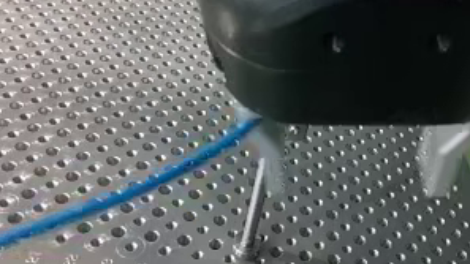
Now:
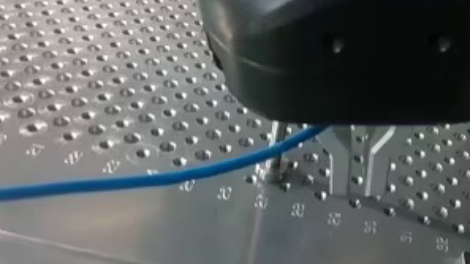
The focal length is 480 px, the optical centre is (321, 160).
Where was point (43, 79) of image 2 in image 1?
[23, 177]
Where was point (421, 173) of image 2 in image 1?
[371, 230]
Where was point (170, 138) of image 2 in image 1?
[152, 226]
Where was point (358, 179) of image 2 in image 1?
[320, 244]
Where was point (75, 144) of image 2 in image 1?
[68, 246]
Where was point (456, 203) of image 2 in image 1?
[401, 256]
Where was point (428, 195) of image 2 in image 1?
[378, 252]
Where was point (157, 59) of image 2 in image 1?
[125, 138]
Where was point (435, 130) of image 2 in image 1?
[380, 183]
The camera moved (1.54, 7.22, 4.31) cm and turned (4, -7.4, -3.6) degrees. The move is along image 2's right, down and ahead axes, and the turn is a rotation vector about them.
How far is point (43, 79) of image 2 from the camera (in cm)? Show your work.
In image 1: (23, 177)
Lens distortion: small
Corrected for the turn = (23, 177) rotated by (-4, 7.4, 3.6) degrees = (101, 193)
Disparity in y = 193 - 79 = 114 px
Pixels from centre = 193 - 160 = 33 px
Depth = (focal length * move down - pixels from centre * move ahead) / disparity = (480 * 7.22 - 33 * 4.31) / 114 = (3465.6 - 142.23) / 114 = 3323.37 / 114 = 29.2 cm
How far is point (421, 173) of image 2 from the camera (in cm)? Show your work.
In image 1: (371, 230)
Lens distortion: small
Corrected for the turn = (371, 230) rotated by (-4, 7.4, 3.6) degrees = (430, 272)
Disparity in y = 272 - 173 = 99 px
Pixels from centre = 272 - 160 = 112 px
Depth = (focal length * move down - pixels from centre * move ahead) / disparity = (480 * 7.22 - 112 * 4.31) / 99 = (3465.6 - 482.72) / 99 = 2982.88 / 99 = 30.1 cm
